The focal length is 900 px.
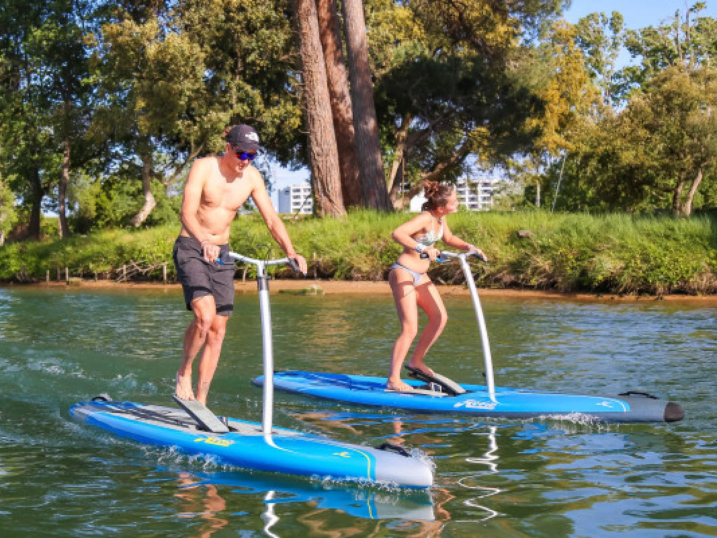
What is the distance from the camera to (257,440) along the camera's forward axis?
5.90 m

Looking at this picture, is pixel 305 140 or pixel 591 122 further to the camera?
pixel 591 122

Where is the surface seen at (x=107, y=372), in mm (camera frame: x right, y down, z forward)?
(-2742, 1133, 9851)

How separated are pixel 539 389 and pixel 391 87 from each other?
2409 centimetres

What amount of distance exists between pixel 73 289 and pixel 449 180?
22.1 meters

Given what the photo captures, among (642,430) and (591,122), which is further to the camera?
(591,122)

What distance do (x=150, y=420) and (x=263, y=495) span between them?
1.81 m

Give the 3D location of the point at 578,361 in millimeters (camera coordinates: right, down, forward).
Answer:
(2527, 1059, 10337)

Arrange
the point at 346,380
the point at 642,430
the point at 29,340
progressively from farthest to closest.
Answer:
1. the point at 29,340
2. the point at 346,380
3. the point at 642,430

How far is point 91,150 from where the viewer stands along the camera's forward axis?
3631cm

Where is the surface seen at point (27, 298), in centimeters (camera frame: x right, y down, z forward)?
(-786, 69, 2147)

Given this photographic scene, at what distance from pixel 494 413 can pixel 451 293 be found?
11.9m

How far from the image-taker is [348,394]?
27.1ft

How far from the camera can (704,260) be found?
17.8 meters

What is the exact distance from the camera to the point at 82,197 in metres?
61.5

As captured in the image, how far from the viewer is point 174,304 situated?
18.8m

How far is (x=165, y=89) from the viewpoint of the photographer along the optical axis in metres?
27.9

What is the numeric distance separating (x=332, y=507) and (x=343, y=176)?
20.7 metres

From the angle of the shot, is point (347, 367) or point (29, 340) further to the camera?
point (29, 340)

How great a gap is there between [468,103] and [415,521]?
2779 cm

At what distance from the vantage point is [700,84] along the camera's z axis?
34.3 meters

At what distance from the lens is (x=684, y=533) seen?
4.52 meters

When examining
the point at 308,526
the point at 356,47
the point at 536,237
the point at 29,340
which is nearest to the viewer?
the point at 308,526
